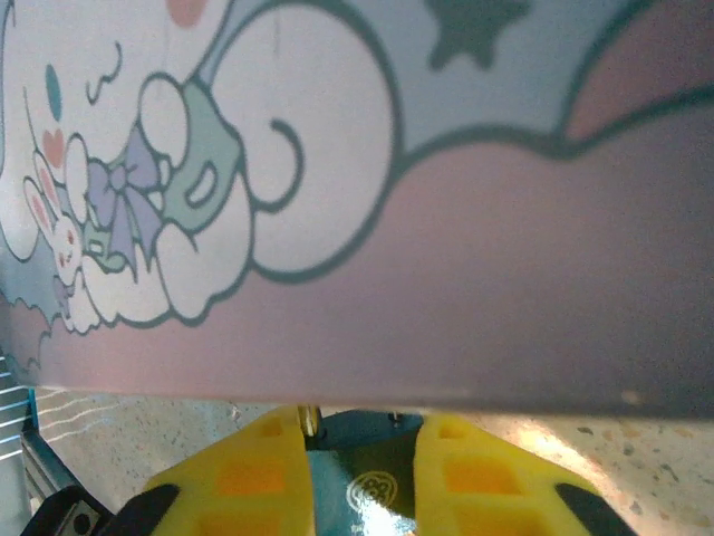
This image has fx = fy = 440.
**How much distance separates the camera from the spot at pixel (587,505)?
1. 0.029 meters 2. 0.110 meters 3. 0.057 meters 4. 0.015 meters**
3

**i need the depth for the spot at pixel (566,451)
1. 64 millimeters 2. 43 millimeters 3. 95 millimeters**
3

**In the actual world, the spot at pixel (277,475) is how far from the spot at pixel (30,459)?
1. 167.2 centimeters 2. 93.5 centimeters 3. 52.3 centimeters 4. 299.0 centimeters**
3

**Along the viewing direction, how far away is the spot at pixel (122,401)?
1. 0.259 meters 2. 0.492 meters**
1

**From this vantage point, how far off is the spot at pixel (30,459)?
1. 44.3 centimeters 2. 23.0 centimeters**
1

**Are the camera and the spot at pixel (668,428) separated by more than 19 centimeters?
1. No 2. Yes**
1

